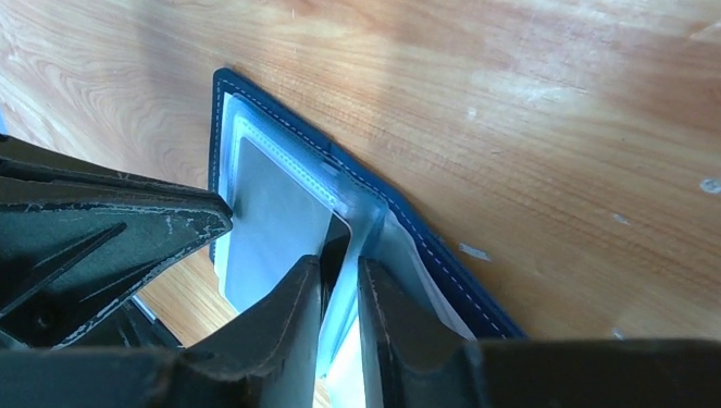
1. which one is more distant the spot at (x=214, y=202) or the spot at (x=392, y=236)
spot at (x=214, y=202)
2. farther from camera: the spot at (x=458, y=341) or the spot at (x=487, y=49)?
spot at (x=487, y=49)
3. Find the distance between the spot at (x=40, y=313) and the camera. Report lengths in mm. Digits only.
159
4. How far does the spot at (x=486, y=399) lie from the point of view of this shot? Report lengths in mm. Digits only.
33
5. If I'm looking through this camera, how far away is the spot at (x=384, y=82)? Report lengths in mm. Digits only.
123
